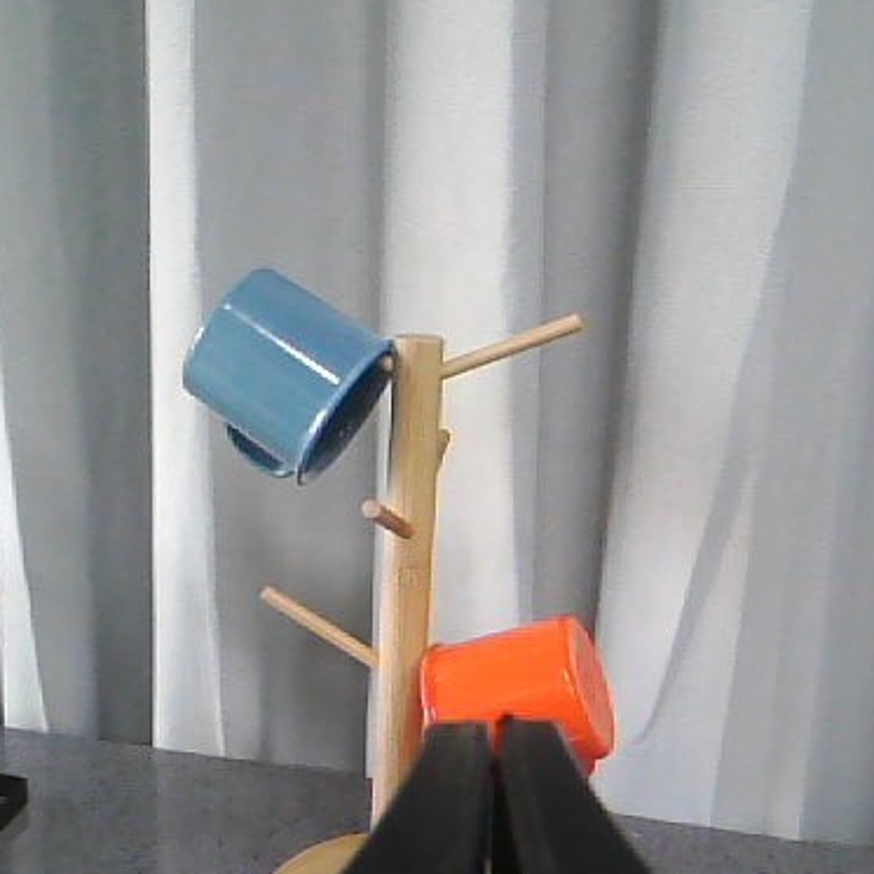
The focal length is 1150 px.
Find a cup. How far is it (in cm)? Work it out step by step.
Pixel: (284, 366)
Edge pixels: (203, 330), (359, 425)
Apparent span = sqrt((359 - 203)^2 + (425 - 330)^2) = 183 px
Actual span ≈ 7.8 cm
Distance = focal length * actual span / apparent span = 1150 * 7.8 / 183 = 49.0 cm
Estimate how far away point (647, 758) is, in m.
0.67
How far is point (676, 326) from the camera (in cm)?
58.9
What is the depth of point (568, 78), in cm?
58.7
